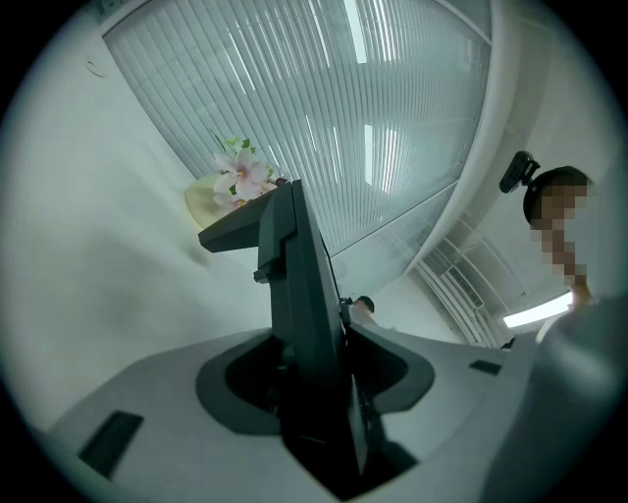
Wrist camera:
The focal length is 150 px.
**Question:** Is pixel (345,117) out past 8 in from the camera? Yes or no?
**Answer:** yes

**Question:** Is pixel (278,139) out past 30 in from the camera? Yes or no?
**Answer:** no

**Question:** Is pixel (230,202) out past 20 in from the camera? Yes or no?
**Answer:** no

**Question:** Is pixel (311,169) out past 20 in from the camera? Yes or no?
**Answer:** no

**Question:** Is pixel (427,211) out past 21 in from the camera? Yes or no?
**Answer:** yes

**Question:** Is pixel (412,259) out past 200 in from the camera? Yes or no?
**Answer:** no

